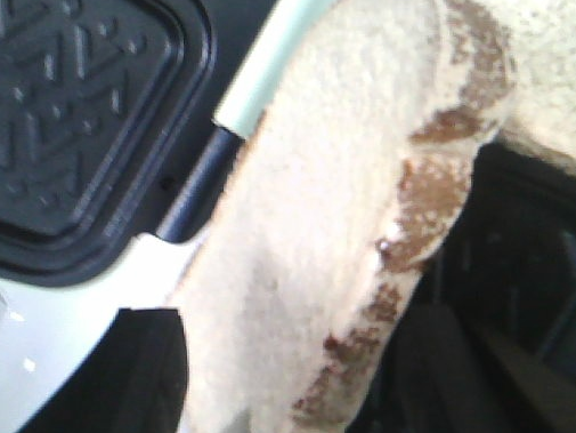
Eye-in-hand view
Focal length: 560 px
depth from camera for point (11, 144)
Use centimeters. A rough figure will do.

~20 centimeters

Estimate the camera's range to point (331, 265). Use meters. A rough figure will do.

~0.12 meters

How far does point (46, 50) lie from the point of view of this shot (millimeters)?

~192 millimeters

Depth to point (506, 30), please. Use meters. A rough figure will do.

~0.16 meters

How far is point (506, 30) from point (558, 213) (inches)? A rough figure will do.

~2 inches

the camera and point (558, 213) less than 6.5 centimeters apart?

No

